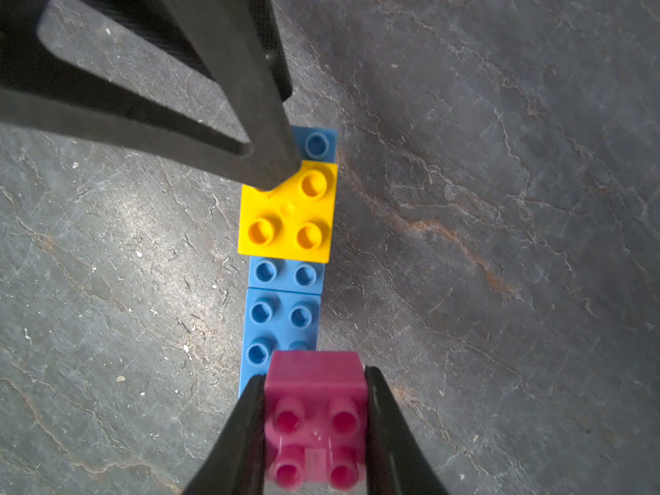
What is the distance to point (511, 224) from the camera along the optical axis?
198 mm

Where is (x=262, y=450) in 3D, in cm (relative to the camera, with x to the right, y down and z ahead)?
(-1.7, 4.6, 6.8)

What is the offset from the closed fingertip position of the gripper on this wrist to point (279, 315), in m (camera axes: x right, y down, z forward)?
(-0.014, -0.022, 0.016)

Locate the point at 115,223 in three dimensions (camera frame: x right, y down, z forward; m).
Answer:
(-0.151, -0.016, 0.183)

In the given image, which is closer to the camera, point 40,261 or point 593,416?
point 40,261

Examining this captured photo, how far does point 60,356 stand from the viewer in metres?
0.19

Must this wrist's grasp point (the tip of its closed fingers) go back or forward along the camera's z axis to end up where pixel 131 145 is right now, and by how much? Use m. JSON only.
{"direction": "back", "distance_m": 0.031}

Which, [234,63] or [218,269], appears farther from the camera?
[218,269]

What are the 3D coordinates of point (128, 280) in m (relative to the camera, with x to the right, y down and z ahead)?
(-0.145, 0.022, 0.188)

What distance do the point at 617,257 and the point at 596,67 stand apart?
0.383 feet

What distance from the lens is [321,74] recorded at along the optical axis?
0.18 meters

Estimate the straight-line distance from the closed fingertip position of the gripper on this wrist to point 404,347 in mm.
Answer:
124

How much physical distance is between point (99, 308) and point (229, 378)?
0.10 metres

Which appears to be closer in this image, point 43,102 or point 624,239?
point 43,102

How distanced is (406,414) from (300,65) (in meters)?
0.24

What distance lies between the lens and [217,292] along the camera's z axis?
0.19m

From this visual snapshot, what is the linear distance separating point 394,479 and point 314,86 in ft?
0.62

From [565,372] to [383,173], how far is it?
0.603 ft

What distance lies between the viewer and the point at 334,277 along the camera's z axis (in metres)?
0.20

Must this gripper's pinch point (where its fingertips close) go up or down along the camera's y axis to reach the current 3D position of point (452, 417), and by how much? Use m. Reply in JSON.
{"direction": "down", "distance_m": 0.067}

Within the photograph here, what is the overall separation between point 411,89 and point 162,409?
0.28 m

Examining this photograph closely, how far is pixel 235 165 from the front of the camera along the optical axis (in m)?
0.08

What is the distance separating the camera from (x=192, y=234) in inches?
7.36

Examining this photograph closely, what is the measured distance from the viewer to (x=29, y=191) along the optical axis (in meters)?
0.18

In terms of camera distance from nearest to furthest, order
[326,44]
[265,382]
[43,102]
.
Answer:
[43,102], [265,382], [326,44]

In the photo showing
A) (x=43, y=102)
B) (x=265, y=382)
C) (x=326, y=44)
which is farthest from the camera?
(x=326, y=44)

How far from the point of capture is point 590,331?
209mm
